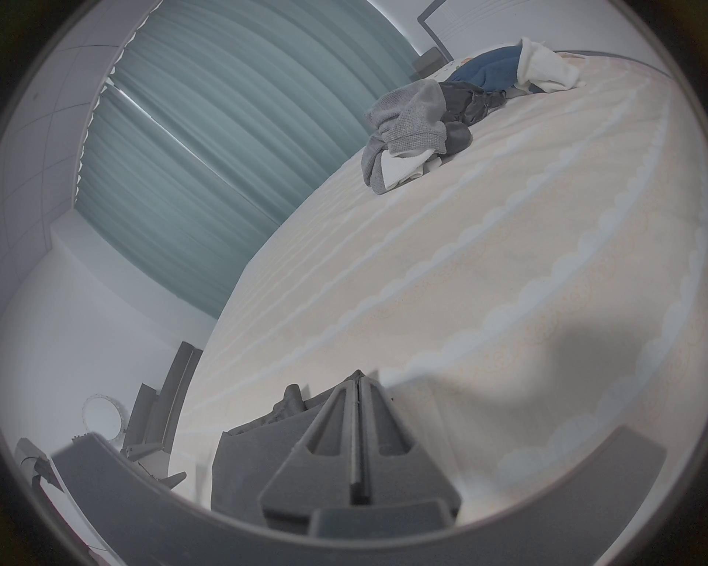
the point at (235, 247) depth estimate	1.59 m.
camera depth of the point at (295, 151)	1.18 m.
sensor-to-point at (187, 214) distance	1.29 m.
relative depth the point at (233, 198) wrt the point at (391, 262)	1.11 m.
